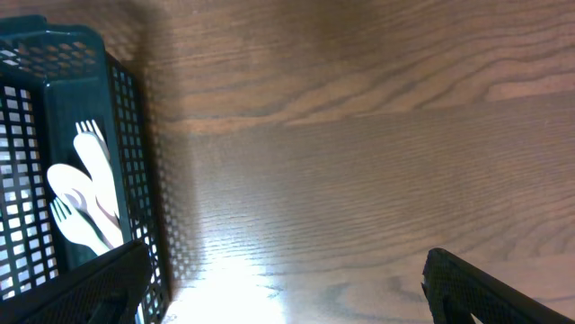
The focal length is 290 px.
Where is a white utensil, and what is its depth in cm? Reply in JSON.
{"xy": [76, 229], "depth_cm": 28.6}
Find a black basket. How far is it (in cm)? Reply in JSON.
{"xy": [66, 85], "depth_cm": 30.7}
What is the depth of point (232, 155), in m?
0.32
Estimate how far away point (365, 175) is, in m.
0.32
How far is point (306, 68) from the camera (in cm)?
31.5
